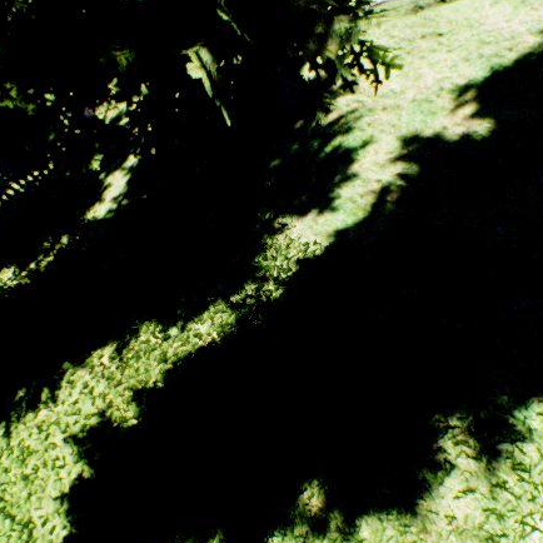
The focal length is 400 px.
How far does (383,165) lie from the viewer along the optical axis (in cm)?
523

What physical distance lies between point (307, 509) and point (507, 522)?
1484 millimetres

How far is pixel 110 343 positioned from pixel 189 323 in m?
1.37

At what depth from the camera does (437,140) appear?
497 cm

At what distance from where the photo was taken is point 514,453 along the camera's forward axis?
2.99 metres

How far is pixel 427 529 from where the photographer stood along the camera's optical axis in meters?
2.95

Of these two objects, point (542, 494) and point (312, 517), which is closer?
point (542, 494)

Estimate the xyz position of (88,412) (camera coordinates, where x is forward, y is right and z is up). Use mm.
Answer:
(5253, -2475, -1892)

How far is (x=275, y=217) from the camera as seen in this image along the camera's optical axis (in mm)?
5823

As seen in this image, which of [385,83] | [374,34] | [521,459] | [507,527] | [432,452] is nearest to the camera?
[507,527]

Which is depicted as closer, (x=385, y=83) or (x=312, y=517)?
(x=312, y=517)

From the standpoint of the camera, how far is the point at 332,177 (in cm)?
561

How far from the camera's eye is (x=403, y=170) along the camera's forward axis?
5.04 m

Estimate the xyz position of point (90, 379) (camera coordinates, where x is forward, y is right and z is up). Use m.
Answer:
(5.59, -2.59, -1.55)

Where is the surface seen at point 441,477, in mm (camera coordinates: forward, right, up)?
(3034, 1266, -1548)

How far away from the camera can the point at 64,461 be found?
16.2 feet

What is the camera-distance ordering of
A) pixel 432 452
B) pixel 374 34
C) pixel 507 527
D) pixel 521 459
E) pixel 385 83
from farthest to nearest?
pixel 374 34 → pixel 385 83 → pixel 432 452 → pixel 521 459 → pixel 507 527

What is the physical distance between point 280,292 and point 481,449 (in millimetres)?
2691

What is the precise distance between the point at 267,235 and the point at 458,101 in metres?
2.91

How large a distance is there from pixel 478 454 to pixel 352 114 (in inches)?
184

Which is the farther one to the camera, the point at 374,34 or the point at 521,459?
the point at 374,34

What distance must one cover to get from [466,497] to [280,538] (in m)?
1.53

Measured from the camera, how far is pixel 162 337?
535 centimetres
